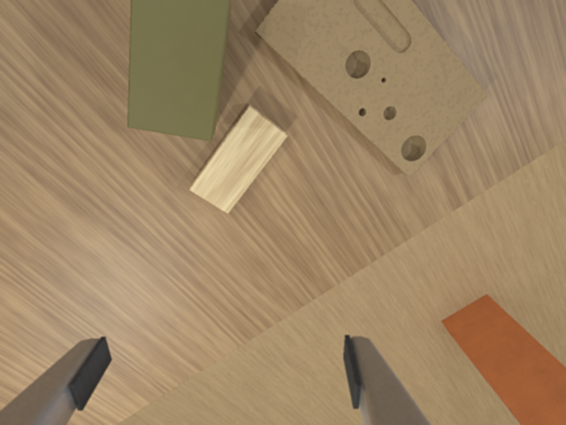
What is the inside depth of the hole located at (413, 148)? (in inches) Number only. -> 0.4
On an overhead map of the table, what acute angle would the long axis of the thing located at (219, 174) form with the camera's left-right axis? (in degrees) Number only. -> 52
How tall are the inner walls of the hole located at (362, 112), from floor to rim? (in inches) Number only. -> 0.3
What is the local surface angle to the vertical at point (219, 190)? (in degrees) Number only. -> 90
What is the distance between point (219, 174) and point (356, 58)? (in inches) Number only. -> 5.8
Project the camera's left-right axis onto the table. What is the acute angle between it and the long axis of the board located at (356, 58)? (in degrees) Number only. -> 41
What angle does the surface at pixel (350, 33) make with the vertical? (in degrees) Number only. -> 90
